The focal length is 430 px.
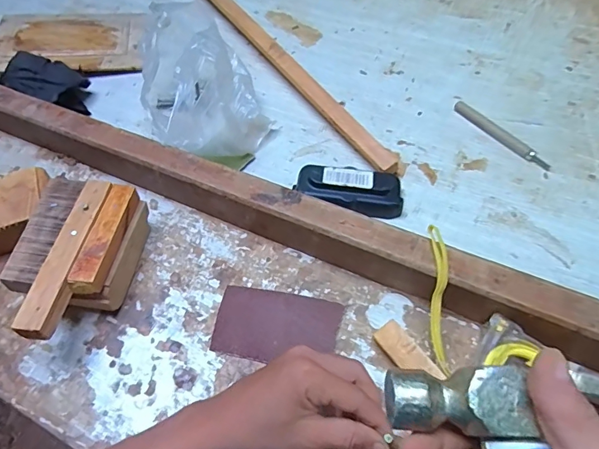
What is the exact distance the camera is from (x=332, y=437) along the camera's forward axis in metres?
0.281

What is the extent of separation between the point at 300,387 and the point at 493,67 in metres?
0.536

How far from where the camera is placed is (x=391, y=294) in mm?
398

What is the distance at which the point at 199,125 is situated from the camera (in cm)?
42.9

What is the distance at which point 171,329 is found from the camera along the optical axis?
0.363 metres

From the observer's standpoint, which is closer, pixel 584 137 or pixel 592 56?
pixel 584 137

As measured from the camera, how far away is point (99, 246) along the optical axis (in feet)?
1.119

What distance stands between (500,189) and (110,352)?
422 millimetres

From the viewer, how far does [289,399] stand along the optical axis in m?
0.276

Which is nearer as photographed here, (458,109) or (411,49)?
(458,109)

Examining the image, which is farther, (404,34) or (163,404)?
(404,34)

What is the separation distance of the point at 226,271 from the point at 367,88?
12.98 inches

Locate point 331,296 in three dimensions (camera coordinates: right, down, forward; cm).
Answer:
(2.7, 6.5, 39.3)

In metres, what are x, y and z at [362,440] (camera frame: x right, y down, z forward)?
(0.040, 0.140, 0.285)

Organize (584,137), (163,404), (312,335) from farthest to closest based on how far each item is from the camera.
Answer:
(584,137) → (312,335) → (163,404)

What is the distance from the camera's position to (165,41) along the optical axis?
1.490 feet

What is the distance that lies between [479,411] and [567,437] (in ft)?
0.102

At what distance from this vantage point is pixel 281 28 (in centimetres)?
66.2

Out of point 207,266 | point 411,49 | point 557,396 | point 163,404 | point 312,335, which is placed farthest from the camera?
point 411,49

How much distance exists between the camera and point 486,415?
0.650ft

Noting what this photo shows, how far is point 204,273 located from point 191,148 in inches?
5.25

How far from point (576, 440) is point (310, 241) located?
0.805 feet

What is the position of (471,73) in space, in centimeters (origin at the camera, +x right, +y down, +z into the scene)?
(22.9, -20.5, 60.8)
